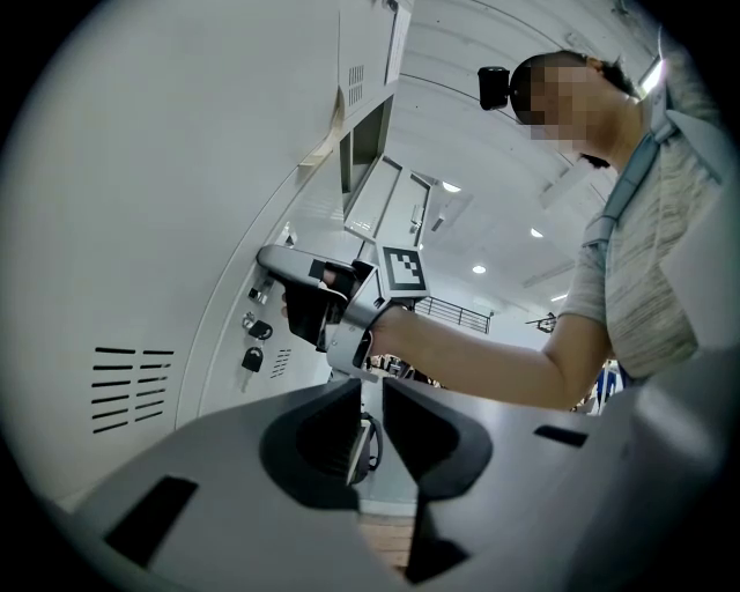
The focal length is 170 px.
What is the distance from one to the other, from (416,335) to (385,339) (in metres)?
0.036

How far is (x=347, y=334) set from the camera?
182 mm

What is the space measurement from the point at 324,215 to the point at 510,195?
5.893 ft

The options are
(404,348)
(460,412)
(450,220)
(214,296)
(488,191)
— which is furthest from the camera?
(450,220)

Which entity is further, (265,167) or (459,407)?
(265,167)

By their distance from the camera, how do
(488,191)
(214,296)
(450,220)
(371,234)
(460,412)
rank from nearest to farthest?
1. (460,412)
2. (214,296)
3. (371,234)
4. (488,191)
5. (450,220)

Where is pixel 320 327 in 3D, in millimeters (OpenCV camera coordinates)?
(-65, 39, 216)

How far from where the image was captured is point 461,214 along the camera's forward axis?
326.6 cm

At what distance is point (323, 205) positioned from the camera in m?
0.280

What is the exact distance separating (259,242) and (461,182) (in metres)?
1.721

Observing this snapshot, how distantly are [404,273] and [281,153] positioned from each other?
183 millimetres

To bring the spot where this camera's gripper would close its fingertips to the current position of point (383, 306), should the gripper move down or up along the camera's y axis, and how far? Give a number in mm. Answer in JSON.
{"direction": "up", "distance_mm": 43}

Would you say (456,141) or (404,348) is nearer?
(404,348)

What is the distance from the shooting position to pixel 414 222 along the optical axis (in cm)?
57.2

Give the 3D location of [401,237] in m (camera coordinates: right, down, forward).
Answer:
(0.096, -0.191, 0.540)

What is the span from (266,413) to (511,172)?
1940 mm

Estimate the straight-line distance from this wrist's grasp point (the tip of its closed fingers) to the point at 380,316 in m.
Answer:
0.087

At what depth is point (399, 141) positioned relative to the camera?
1.150 m

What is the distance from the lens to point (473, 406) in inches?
2.40

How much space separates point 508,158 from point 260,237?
1841 mm

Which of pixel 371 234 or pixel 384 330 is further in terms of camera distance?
pixel 371 234

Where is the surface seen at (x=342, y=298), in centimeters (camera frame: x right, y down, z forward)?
(-3.2, 0.2, 19.2)

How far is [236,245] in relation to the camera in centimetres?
13.1

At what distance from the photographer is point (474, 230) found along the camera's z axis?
3419 millimetres

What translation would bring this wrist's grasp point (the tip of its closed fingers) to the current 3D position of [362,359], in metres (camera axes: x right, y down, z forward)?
(-0.019, 0.019, 0.087)

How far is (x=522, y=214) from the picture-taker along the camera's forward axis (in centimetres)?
128.8

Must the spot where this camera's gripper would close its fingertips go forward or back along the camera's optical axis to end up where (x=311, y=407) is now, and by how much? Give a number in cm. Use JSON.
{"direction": "back", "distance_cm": 4.4}
